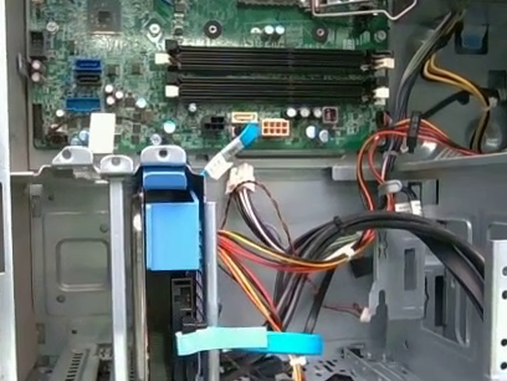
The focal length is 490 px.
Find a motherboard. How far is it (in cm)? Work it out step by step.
Pixel: (175, 25)
Edges: (29, 32), (387, 32)
Apparent span = 387 − 29 = 358 px
True span ≈ 24.3 cm
Depth = focal length × true span / apparent span = 490 × 24.3 / 358 = 33.3 cm
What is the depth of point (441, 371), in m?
0.30
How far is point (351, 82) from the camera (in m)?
0.34
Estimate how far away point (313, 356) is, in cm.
36.5
